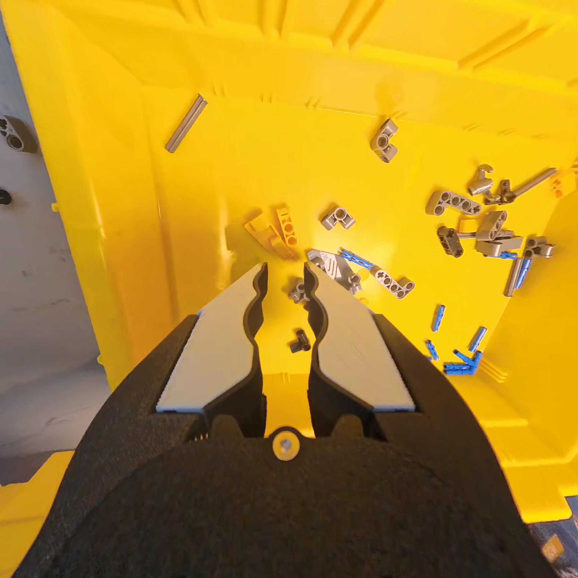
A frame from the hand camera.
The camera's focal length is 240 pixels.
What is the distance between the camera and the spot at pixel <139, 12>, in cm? Approximately 7.2 centimeters.
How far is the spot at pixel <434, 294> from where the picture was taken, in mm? Approximately 184 millimeters.
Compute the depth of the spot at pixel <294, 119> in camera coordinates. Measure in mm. Approximately 129 millimeters.
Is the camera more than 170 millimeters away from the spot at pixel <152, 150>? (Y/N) N.
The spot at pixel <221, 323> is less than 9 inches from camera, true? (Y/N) Y.
